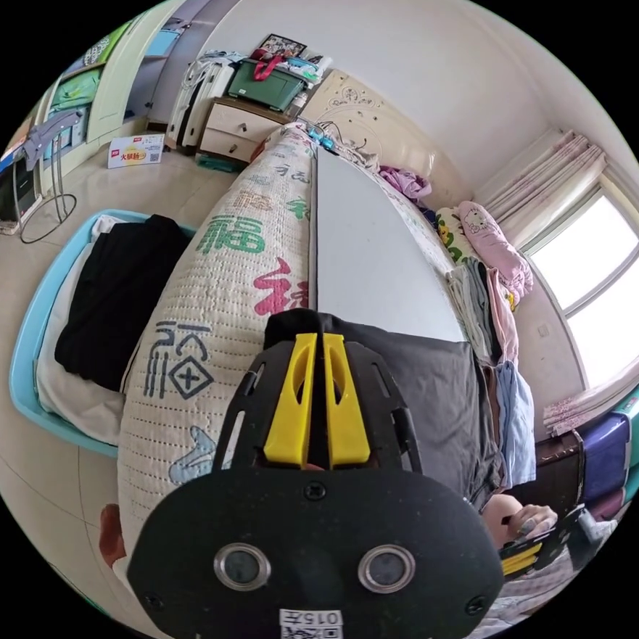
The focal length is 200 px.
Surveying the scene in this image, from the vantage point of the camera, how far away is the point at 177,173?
0.938 meters

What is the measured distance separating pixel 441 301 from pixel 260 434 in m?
0.619

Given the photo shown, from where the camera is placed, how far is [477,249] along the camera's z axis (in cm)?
116.6

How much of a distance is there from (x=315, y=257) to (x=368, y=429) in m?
0.277

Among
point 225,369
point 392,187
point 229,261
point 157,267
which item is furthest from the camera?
point 392,187

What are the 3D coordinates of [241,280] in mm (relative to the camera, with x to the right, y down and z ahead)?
(-90, -45, 221)

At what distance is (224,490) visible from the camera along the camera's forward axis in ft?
0.133

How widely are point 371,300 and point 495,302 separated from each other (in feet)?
2.029

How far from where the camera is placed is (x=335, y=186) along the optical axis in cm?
57.2

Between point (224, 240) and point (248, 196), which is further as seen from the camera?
point (248, 196)

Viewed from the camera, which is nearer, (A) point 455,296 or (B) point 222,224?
(B) point 222,224

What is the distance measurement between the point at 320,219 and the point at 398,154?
6.180 ft

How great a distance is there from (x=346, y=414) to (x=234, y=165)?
5.481 ft

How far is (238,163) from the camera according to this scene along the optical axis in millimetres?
1132

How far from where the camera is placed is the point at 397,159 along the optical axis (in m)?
1.496

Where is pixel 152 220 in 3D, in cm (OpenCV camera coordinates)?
(-41.0, -24.9, 36.6)

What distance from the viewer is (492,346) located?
54.1 centimetres

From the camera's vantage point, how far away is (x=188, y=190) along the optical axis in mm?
927

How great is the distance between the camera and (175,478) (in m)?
0.096

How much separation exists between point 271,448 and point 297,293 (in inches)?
8.43

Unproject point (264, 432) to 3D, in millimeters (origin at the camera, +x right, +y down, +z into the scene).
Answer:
(-20, 40, 64)

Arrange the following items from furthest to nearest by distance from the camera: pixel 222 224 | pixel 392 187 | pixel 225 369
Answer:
pixel 392 187 → pixel 222 224 → pixel 225 369

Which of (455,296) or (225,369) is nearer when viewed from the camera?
(225,369)
